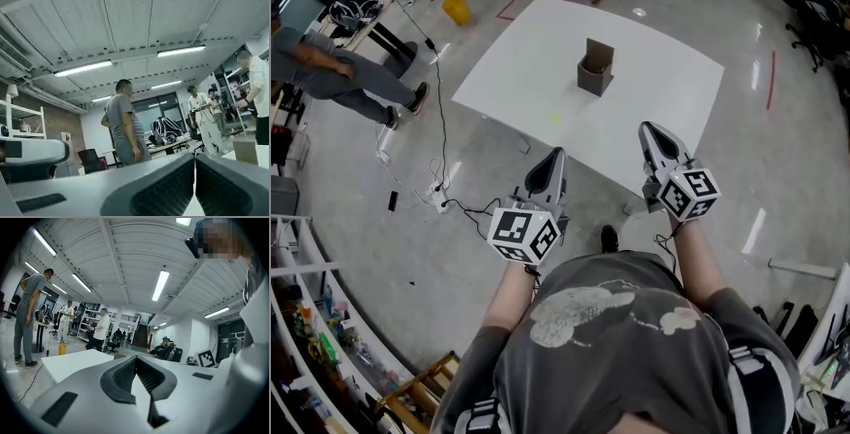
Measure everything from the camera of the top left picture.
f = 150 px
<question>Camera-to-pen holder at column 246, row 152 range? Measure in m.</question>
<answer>0.26 m</answer>
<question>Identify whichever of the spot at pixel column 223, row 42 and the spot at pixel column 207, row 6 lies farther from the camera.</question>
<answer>the spot at pixel column 223, row 42</answer>
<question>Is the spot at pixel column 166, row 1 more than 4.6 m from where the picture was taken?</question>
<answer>no</answer>
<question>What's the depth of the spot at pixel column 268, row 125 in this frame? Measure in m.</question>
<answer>1.14 m</answer>
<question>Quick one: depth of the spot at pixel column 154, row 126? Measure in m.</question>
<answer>2.33 m</answer>
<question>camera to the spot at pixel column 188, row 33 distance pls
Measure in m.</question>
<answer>2.94 m</answer>
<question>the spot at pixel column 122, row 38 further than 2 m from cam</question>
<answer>yes</answer>
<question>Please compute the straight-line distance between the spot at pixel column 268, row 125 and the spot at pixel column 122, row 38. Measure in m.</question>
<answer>2.96 m</answer>
